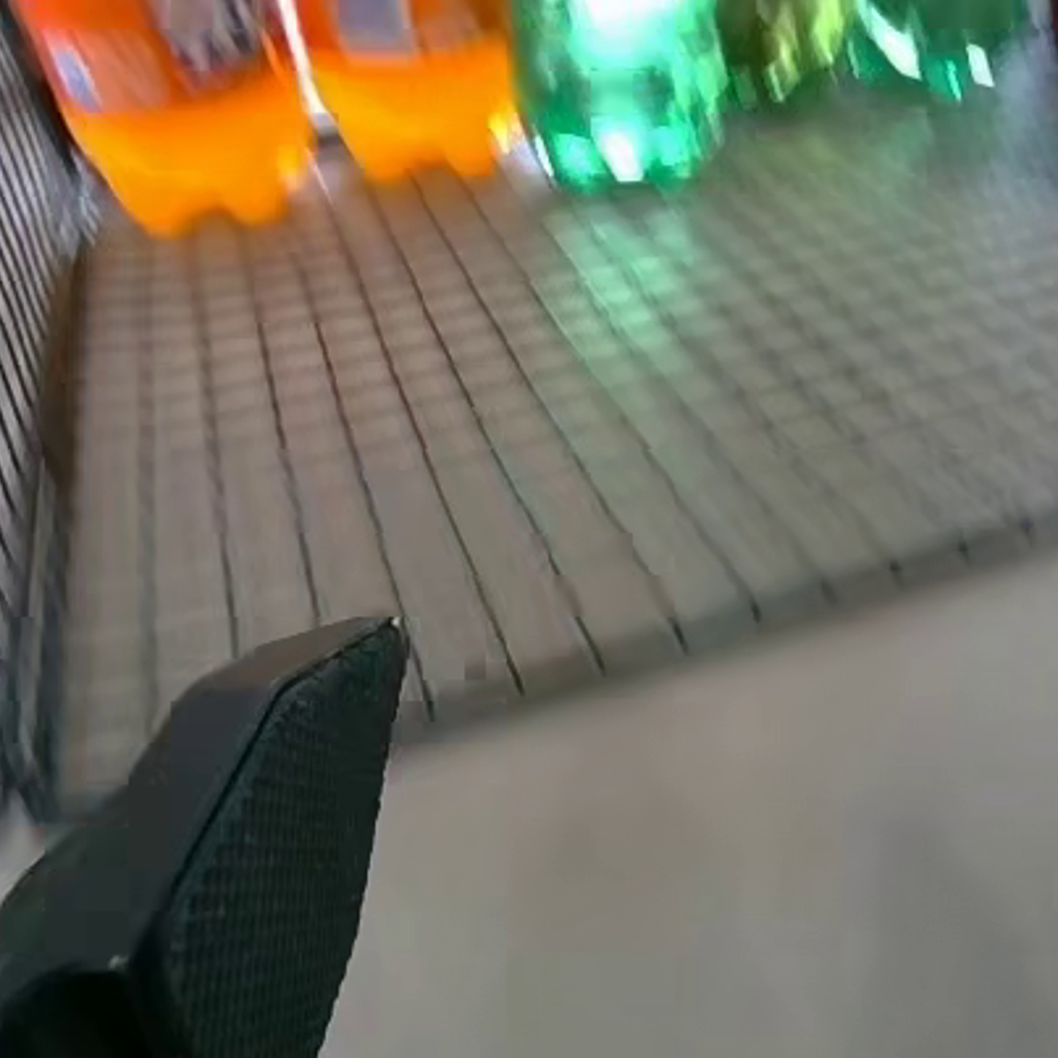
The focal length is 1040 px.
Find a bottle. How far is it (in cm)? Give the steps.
Position in the image: (613, 24)
Endpoints: (515, 66), (723, 66)
Span in pixels = 723 - 515 = 208 px
Physical span ≈ 5.9 cm
Distance = focal length * physical span / span in pixels = 1040 * 5.9 / 208 = 29.5 cm
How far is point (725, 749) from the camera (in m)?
0.15
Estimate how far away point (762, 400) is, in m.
0.22
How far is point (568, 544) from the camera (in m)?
0.18
